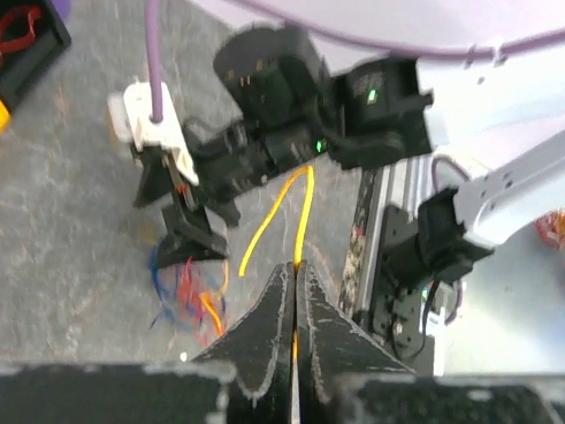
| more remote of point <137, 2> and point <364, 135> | point <137, 2> |
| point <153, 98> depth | 35.6 cm |
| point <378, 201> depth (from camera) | 69.8 cm |
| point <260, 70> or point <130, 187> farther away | point <130, 187> |
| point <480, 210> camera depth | 49.7 cm |
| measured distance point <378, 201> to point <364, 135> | 33.0 cm |
